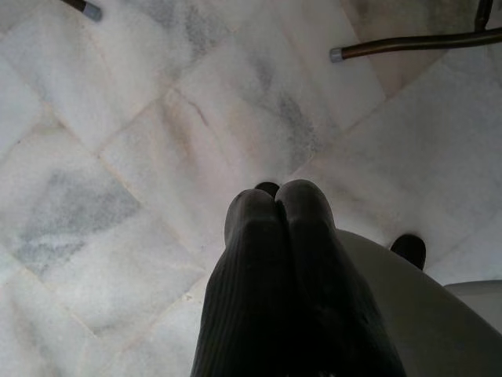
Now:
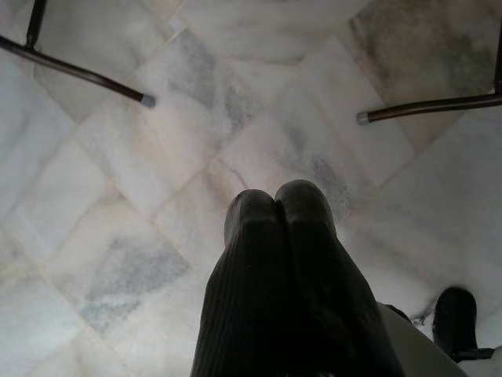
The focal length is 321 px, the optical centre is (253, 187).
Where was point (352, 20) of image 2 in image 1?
out of view
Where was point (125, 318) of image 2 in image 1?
[67, 260]
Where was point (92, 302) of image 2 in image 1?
[28, 243]
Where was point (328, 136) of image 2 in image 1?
[297, 72]
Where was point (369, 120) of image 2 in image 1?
[343, 57]
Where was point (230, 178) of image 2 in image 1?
[188, 112]
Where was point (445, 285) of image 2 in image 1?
[400, 232]
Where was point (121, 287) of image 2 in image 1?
[62, 227]
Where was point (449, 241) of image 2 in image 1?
[409, 189]
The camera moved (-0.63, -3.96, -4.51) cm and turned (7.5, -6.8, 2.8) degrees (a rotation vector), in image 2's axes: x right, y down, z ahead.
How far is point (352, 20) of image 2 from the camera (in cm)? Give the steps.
Match in image 1: out of view, so can't triangulate
Depth by eye ≈ 70.7 cm
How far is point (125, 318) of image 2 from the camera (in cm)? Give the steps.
Match in image 1: (67, 260)
Lens distortion: small
Without the rotation = (67, 260) rotated by (-7.5, 6.8, -2.8) degrees = (113, 308)
Disparity in x = 113 − 125 = -12 px
Pixels from centre = 113 − 253 = -140 px
Depth = (focal length × move right − pixels from centre × move ahead) / disparity = (321 × (-0.63) − (-140) × (-4.51)) / (-12) = (-202.23 − 631.4) / (-12) = -833.63 / (-12) = 69.5 cm
